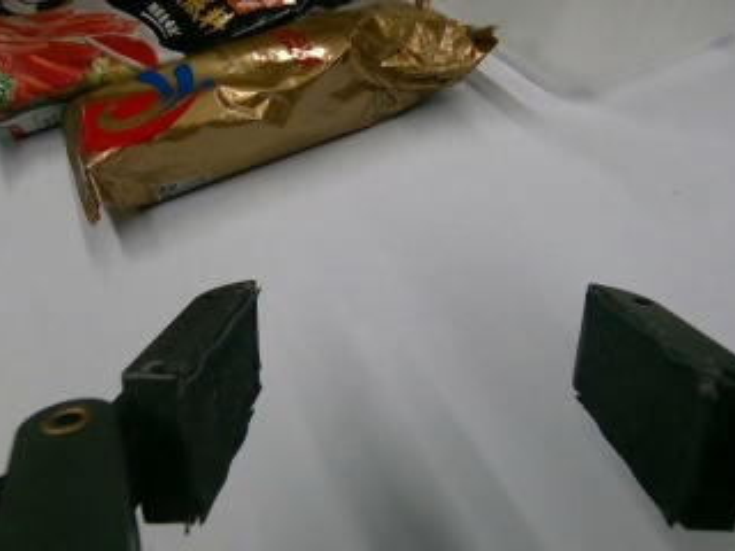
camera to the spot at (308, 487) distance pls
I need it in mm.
134 millimeters
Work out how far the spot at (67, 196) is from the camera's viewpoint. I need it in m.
0.22 meters
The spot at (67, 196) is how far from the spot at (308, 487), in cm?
17 centimeters
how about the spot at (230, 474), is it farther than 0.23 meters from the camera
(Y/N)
N
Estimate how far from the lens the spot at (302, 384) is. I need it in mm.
153 millimeters
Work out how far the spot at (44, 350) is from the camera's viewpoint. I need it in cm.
17 centimeters
